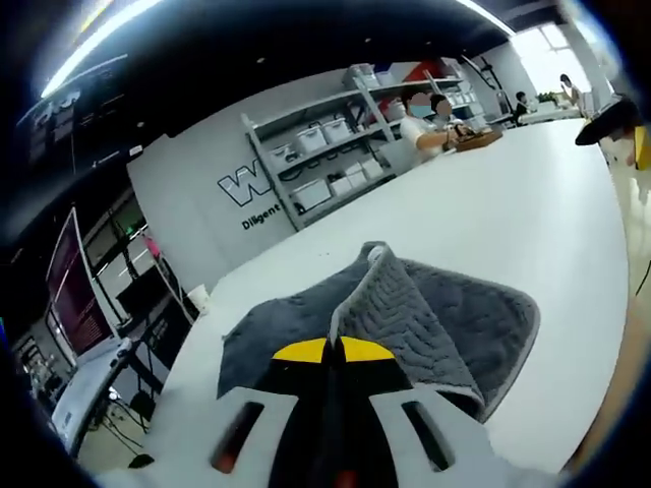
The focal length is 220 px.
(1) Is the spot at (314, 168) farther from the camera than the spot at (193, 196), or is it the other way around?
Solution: spot at (314, 168)
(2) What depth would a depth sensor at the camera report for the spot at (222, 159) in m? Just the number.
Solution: 2.39
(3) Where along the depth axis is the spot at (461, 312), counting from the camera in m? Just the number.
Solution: 0.18
